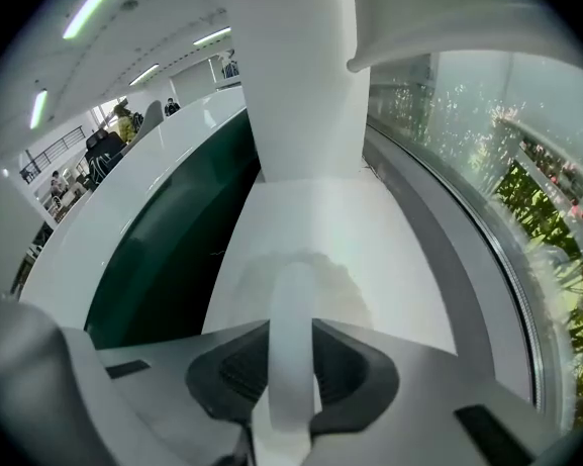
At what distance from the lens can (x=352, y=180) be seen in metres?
0.288

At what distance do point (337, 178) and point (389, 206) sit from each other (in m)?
0.122

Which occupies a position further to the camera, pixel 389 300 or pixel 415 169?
pixel 415 169

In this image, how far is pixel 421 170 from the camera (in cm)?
20.6

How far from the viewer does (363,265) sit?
15.0 centimetres

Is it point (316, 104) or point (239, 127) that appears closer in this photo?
point (316, 104)

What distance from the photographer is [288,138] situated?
0.823 feet

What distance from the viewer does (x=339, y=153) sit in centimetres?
26.2

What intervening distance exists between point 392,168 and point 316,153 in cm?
14.0

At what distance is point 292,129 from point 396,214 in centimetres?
22.0

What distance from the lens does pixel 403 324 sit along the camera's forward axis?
11.6 cm

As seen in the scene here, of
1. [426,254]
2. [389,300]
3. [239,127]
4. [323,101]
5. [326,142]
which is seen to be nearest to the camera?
[389,300]

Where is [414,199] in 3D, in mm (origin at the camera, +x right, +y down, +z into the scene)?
(177, -50, 182)

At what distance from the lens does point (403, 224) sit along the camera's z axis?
18.8 centimetres

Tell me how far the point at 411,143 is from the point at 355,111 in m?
0.204

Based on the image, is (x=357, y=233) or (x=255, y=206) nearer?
(x=357, y=233)

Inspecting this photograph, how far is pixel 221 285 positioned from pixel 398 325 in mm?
197

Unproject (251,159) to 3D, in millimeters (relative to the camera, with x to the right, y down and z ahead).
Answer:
(-104, -189, 367)

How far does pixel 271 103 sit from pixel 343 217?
217 mm

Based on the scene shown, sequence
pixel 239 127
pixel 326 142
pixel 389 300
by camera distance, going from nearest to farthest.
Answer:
pixel 389 300
pixel 326 142
pixel 239 127

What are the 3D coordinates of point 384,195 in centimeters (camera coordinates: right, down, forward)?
(16.2, -6.7, 23.9)

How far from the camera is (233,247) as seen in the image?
0.192 meters

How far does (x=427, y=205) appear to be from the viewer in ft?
0.514
